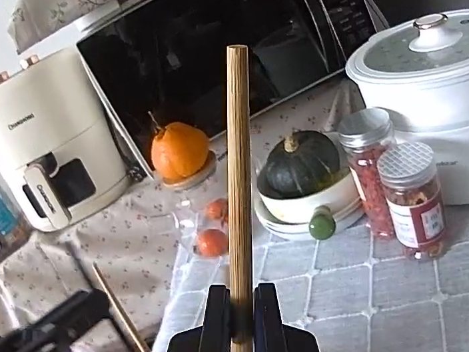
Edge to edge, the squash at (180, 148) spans 8 centimetres.
